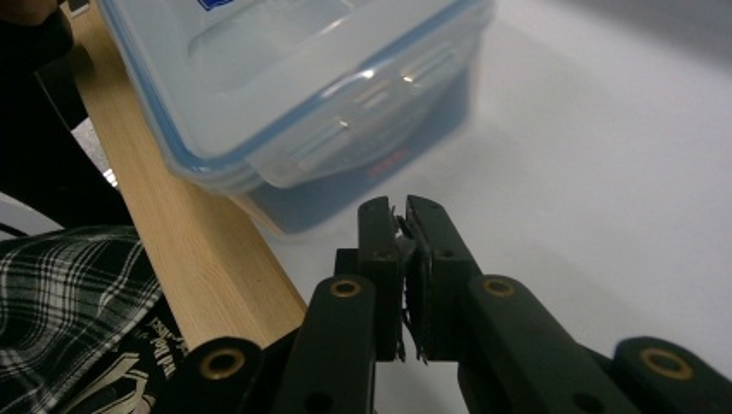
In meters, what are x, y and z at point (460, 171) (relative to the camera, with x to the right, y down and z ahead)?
(0.042, -0.016, 0.168)

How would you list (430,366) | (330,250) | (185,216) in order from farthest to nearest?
(185,216) → (330,250) → (430,366)

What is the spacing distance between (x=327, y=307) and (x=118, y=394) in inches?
8.06

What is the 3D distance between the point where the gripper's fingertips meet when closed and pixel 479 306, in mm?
49

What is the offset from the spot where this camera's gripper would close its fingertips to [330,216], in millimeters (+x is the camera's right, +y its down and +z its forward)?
(-25, -2, 63)

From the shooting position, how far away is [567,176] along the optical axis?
15.5 cm

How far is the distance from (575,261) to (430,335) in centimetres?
9.0

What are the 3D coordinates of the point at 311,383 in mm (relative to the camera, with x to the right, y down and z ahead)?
(-7, 23, 49)

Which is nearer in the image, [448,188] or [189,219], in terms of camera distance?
[448,188]

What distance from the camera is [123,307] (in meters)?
0.22

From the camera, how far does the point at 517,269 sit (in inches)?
5.65

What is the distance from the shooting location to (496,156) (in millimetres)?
167

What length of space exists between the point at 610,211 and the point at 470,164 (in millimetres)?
57

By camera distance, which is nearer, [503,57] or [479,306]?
[479,306]

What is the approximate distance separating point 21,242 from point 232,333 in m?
0.21

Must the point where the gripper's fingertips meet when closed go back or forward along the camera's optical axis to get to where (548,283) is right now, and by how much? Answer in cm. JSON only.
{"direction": "forward", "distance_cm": 2.6}

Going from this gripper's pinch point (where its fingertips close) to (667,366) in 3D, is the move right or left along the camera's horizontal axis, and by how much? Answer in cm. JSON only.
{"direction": "right", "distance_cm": 3.5}

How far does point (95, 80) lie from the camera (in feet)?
1.02

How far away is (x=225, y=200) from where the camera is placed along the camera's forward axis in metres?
0.21

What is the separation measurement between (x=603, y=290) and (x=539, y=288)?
0.070ft

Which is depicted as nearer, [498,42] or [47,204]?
[498,42]

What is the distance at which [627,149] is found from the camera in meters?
0.15

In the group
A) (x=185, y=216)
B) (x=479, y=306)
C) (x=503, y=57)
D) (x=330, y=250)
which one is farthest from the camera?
(x=185, y=216)

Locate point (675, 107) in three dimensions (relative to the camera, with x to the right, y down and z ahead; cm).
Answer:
(13.1, -4.2, 15.7)

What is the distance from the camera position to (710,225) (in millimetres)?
134

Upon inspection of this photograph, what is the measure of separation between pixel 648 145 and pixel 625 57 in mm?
50

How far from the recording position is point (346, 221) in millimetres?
172
